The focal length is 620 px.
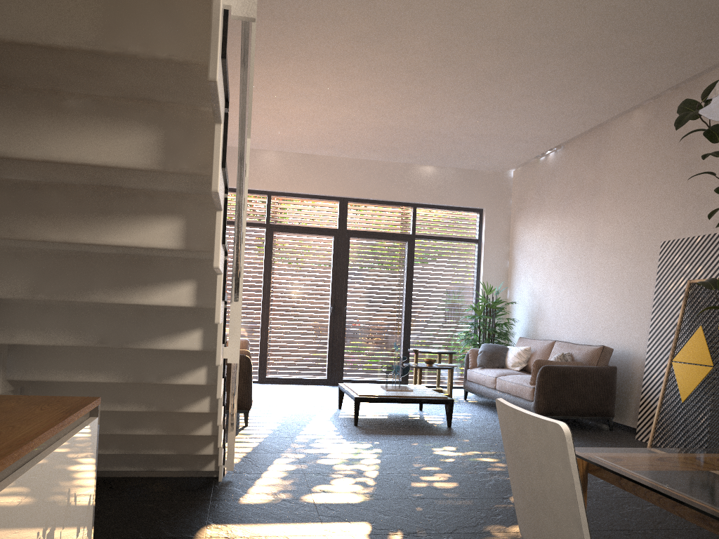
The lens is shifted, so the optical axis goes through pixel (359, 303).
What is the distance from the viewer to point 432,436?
19.4 ft

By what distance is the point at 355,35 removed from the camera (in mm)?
5117

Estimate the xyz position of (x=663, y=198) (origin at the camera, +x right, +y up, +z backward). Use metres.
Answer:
(3.11, 1.07, -6.35)

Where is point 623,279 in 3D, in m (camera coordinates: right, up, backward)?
(2.96, 0.27, -6.95)

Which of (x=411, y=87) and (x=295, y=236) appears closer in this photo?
(x=411, y=87)

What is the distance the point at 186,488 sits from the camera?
12.6 feet

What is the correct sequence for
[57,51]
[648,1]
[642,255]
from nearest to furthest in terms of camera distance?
[57,51]
[648,1]
[642,255]

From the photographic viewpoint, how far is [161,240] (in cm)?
184

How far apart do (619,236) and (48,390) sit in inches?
244

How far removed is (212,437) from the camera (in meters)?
3.58

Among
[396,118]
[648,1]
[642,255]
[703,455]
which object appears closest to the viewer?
[703,455]

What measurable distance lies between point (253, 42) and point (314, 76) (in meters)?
3.95

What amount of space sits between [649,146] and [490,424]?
3.43 metres

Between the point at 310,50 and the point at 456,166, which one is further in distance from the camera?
the point at 456,166

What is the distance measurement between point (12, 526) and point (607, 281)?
716 centimetres

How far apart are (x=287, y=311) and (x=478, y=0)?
5.90 m

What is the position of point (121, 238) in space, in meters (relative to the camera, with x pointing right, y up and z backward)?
(-0.69, 0.19, -1.81)

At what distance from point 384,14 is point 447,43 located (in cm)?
71

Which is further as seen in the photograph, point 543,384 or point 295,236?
point 295,236

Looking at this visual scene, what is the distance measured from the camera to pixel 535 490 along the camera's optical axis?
1.58 meters

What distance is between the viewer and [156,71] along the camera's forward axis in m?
1.34

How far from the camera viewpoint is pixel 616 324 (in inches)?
277

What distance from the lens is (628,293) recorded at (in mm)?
6853
